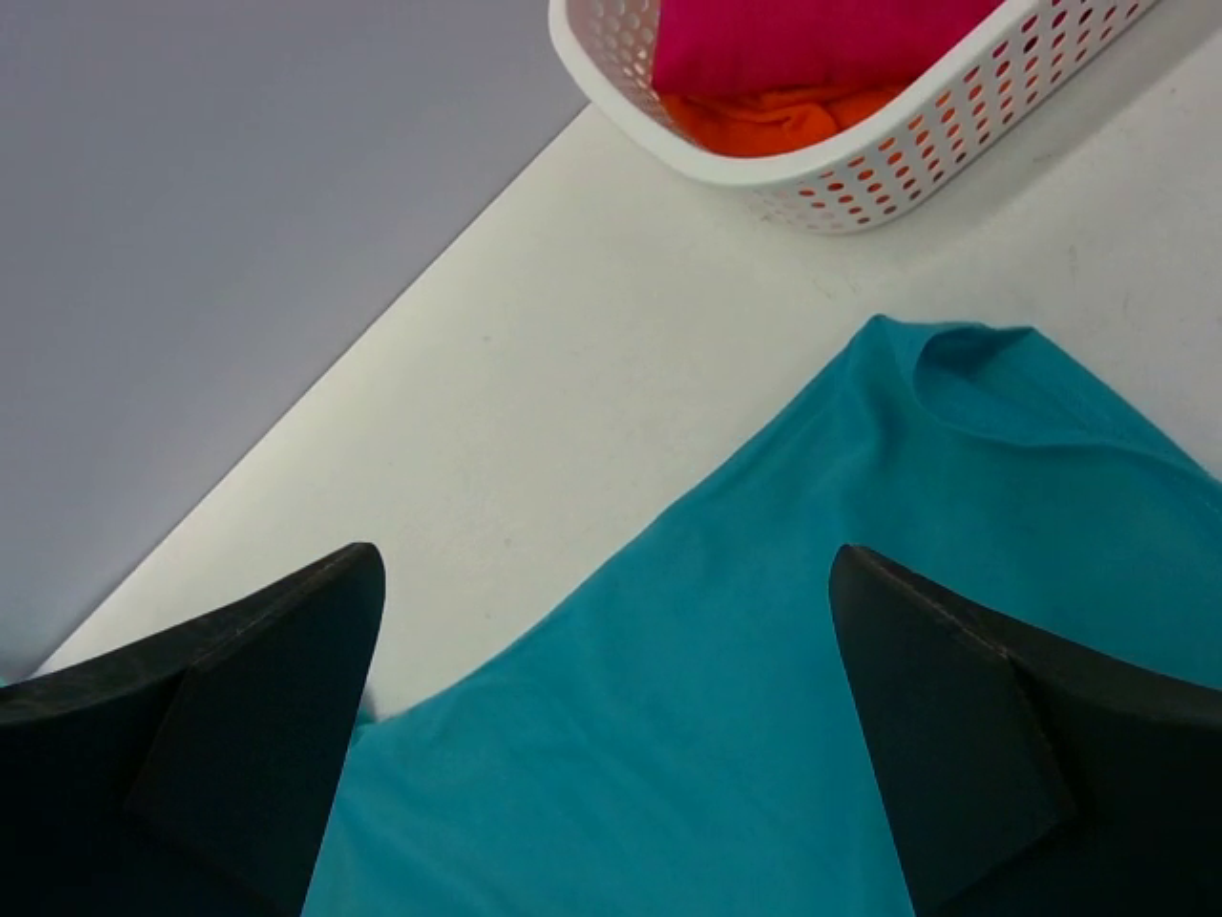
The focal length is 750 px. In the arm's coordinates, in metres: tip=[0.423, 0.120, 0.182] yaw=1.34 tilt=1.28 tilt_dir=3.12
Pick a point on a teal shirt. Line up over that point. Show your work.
Teal shirt: pixel (804, 669)
Where the gripper would land: (858, 635)
Error right in the picture ≈ -0.023 m
Error up in the picture ≈ -0.012 m
Picture right, in the arm's axes = (cos(yaw), sin(yaw)) = (cos(1.34), sin(1.34)) = (0.229, 0.973)
Picture up, in the arm's axes = (-sin(yaw), cos(yaw)) = (-0.973, 0.229)
Move = error right * picture right + error up * picture up = -0.023 * (0.229, 0.973) + (-0.012) * (-0.973, 0.229) = (0.006, -0.025) m
Goal = tip + move = (0.423, 0.120) + (0.006, -0.025) = (0.429, 0.095) m
Distance to move = sqrt(0.006^2 + (-0.025)^2) = 0.026 m
Lined up to begin with (within 0.02 m)? 0.026 >= 0.02, so no
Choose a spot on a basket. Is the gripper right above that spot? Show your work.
Basket: pixel (898, 165)
Where the gripper would land: (858, 635)
Error right in the picture ≈ 0.047 m
Error up in the picture ≈ 0.169 m
Picture right, in the arm's axes = (cos(yaw), sin(yaw)) = (cos(1.34), sin(1.34)) = (0.229, 0.973)
Picture up, in the arm's axes = (-sin(yaw), cos(yaw)) = (-0.973, 0.229)
Move = error right * picture right + error up * picture up = 0.047 * (0.229, 0.973) + 0.169 * (-0.973, 0.229) = (-0.154, 0.084) m
Goal = tip + move = (0.423, 0.120) + (-0.154, 0.084) = (0.269, 0.204) m
Distance to move = sqrt((-0.154)^2 + 0.084^2) = 0.175 m
Lined up (within 0.02 m)? 0.175 >= 0.02, so no
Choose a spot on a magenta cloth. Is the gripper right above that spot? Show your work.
Magenta cloth: pixel (804, 39)
Where the gripper would land: (858, 635)
Error right in the picture ≈ 0.019 m (as if seen from straight overhead; perspective puts the point's pixel left of the landing spot)
Error up in the picture ≈ 0.249 m
Picture right, in the arm's axes = (cos(yaw), sin(yaw)) = (cos(1.34), sin(1.34)) = (0.229, 0.973)
Picture up, in the arm's axes = (-sin(yaw), cos(yaw)) = (-0.973, 0.229)
Move = error right * picture right + error up * picture up = 0.019 * (0.229, 0.973) + 0.249 * (-0.973, 0.229) = (-0.238, 0.076) m
Goal = tip + move = (0.423, 0.120) + (-0.238, 0.076) = (0.185, 0.196) m
Distance to move = sqrt((-0.238)^2 + 0.076^2) = 0.250 m
Lined up (within 0.02 m)? 0.250 >= 0.02, so no
